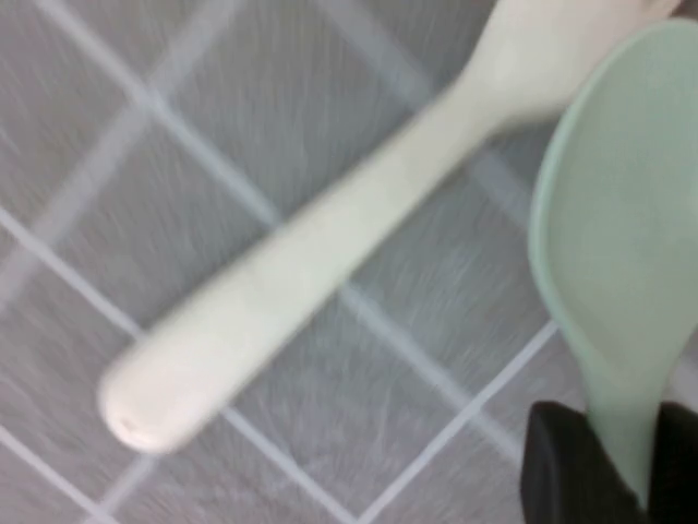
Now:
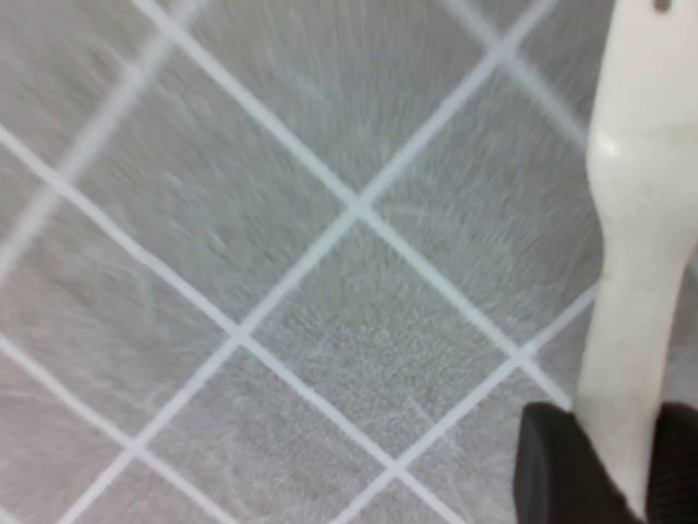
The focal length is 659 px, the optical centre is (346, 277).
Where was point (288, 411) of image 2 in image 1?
[92, 336]
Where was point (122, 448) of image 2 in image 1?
out of view
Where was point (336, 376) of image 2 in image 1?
[142, 297]
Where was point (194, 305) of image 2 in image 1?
out of view
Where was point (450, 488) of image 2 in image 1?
[265, 417]
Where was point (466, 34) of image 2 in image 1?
out of view
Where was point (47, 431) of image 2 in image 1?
out of view
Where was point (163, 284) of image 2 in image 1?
out of view
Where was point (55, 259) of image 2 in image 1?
out of view
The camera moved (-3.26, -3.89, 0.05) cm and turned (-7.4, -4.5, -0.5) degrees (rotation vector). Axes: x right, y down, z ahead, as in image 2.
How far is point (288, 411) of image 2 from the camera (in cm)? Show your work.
Same point in image 1: (92, 336)
Lens distortion: small
With the camera's turn undone = (92, 336) rotated by (7.4, 4.5, 0.5) degrees = (150, 248)
Parallax in y = 248 − 411 = -163 px
Pixels from centre = 248 − 277 = -29 px
Depth = (focal length × move down − pixels from centre × move ahead) ÷ parallax = (659 × (-3.89) − (-29) × 0.05) ÷ (-163) = (-2563.51 − (-1.45)) ÷ (-163) = -2562.06 ÷ (-163) = 15.7 cm
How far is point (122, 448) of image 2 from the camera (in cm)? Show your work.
Same point in image 1: out of view, so can't triangulate
Estimated depth ≈ 16.3 cm
